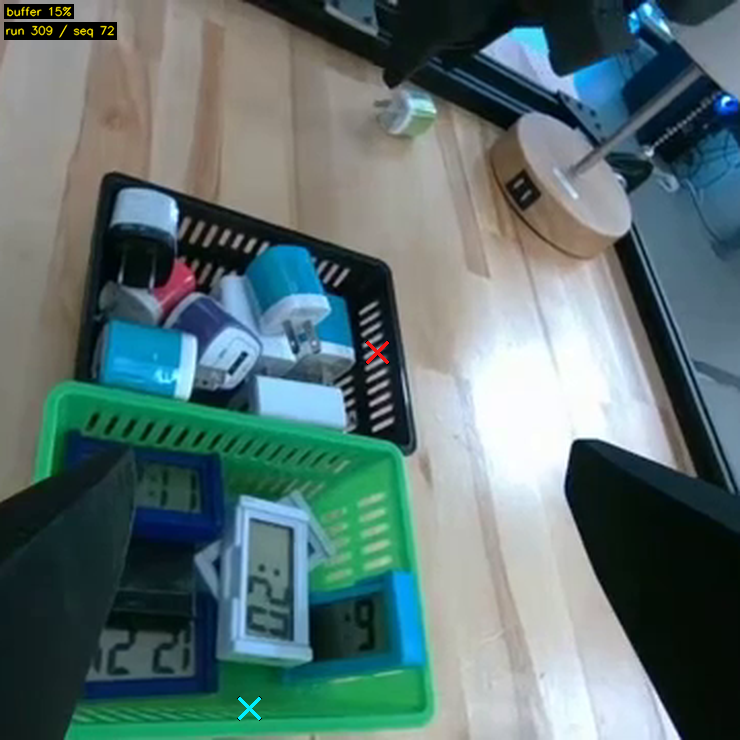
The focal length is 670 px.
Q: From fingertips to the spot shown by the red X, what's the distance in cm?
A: 23.5 cm
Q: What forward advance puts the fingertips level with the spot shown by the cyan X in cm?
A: 9.5 cm
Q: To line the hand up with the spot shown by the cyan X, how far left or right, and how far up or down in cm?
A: 3.2 cm to the left; 15.4 cm down
